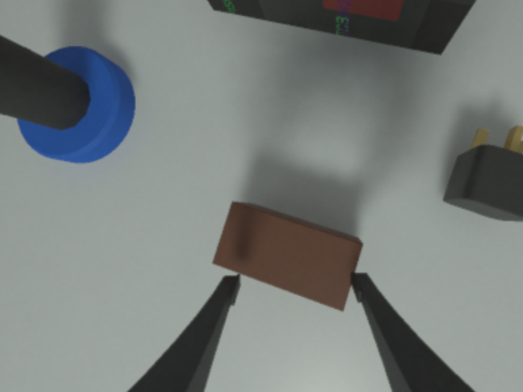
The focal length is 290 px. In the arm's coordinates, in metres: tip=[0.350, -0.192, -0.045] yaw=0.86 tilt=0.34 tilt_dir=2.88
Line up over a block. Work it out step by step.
Block: at (289, 252)
Spot straight below the gripper: (297, 275)
Gap right in the image ≈ -0.004 m
Gap up in the image ≈ 0.012 m
Image right, in the arm's axes = (cos(yaw), sin(yaw)) = (cos(0.86), sin(0.86)) = (0.652, 0.758)
Image up, in the arm's axes = (-sin(yaw), cos(yaw)) = (-0.758, 0.652)
Move = gap right × image right + gap up × image up = -0.004 × (0.652, 0.758) + 0.012 × (-0.758, 0.652) = (-0.012, 0.005) m
Goal = tip + move = (0.350, -0.192) + (-0.012, 0.005) = (0.338, -0.187) m
Length of the move = √((-0.012)² + 0.005²) = 0.013 m
Lined up before the move (within 0.02 m)? 0.013 < 0.02, so yes
